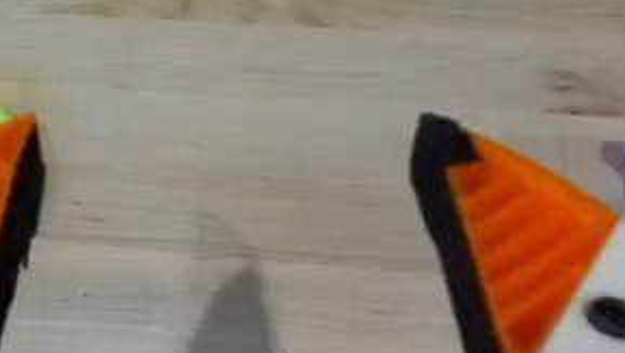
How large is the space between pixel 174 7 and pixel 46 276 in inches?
6.71

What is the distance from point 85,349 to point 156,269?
0.176ft

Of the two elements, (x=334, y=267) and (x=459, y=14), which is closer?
(x=334, y=267)

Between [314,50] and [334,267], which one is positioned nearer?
[334,267]

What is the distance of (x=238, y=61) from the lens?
449 mm

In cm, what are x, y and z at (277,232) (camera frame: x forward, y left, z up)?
(42.1, 1.9, -2.9)

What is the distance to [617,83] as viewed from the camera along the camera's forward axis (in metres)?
0.45

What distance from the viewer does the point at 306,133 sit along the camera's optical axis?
1.432 feet

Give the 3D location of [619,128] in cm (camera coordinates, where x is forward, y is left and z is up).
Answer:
(44.0, -16.1, 2.6)

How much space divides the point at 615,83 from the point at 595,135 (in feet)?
0.11

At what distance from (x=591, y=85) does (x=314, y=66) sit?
14.9 cm

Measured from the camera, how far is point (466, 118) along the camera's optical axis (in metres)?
0.44

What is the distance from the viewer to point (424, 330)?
40.9cm

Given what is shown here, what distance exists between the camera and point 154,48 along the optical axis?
45.0 centimetres

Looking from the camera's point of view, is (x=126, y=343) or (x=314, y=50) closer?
(x=126, y=343)

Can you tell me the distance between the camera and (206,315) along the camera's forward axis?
408 millimetres

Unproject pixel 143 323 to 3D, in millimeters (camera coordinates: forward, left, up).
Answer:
(406, 87, -75)

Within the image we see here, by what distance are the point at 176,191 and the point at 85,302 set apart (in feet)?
0.24

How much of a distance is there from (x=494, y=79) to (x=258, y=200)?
14.6 cm

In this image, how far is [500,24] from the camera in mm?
457

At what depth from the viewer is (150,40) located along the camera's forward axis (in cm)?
45.1
